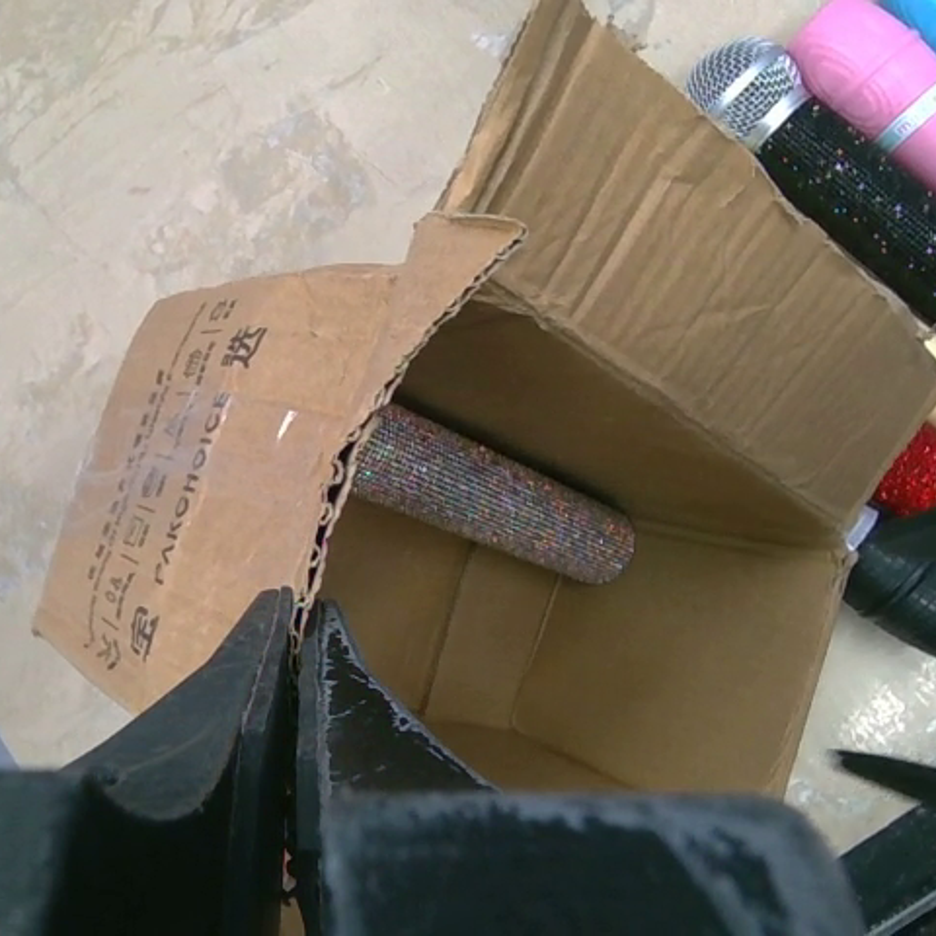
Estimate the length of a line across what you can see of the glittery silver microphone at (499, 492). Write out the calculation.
Physical size ≈ 3.7 cm
Edges: (477, 542), (514, 460)
Size in the image = sqrt((514 - 477)^2 + (542 - 460)^2) = 90 px
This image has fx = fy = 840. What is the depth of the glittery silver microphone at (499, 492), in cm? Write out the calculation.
Distance from the camera = focal length * physical size / size in the image = 840 * 3.7 / 90 = 34.5 cm
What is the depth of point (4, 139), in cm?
54.4
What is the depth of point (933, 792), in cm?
17.6
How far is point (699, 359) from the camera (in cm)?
24.6
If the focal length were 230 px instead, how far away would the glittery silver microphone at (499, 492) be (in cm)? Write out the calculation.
Distance from the camera = focal length * physical size / size in the image = 230 * 3.7 / 90 = 9.5 cm
